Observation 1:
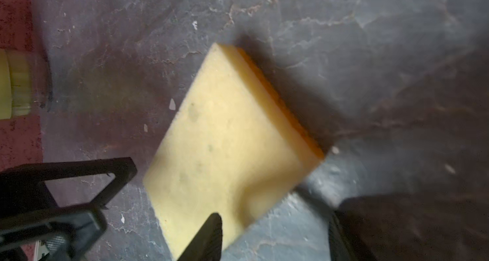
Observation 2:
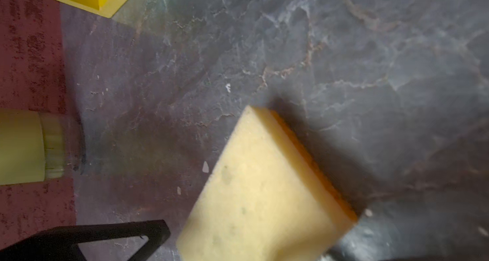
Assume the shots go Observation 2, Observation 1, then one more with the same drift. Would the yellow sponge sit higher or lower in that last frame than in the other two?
higher
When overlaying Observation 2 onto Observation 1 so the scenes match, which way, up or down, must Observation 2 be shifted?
up
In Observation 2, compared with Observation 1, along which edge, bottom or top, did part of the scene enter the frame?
top
